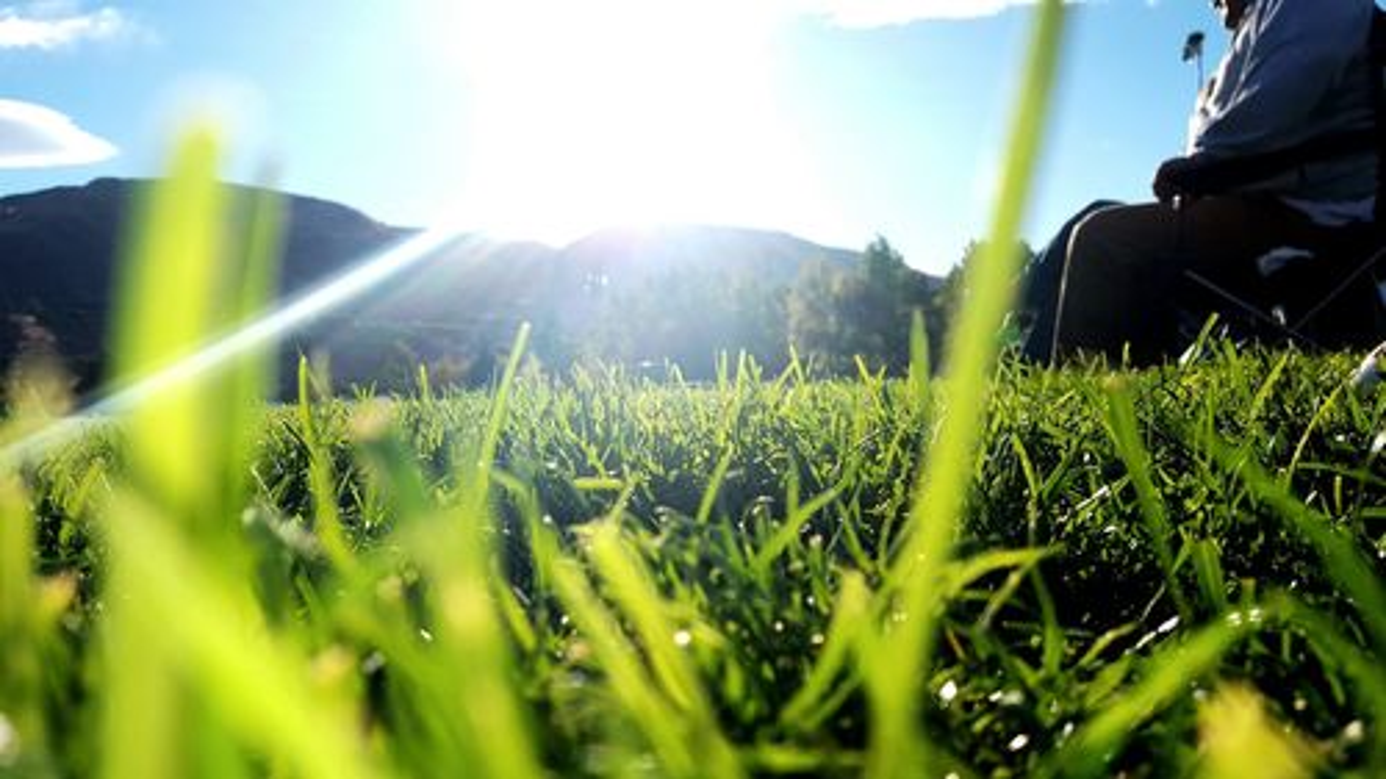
**Question:** Measure the dark trousers at (1148, 270) to the surface at (1343, 15), straight line.
**Answer:** 0.6 meters

**Question:** Need the closer of the surface at (1024, 139) and the surface at (1343, 15) to the camera.
**Answer:** the surface at (1024, 139)

**Question:** How far off is the dark trousers from whoever took this picture?
**Answer:** 3.6 meters

**Question:** How far away from the viewer does the surface at (1221, 173) sit?
**Answer:** 3.4 meters

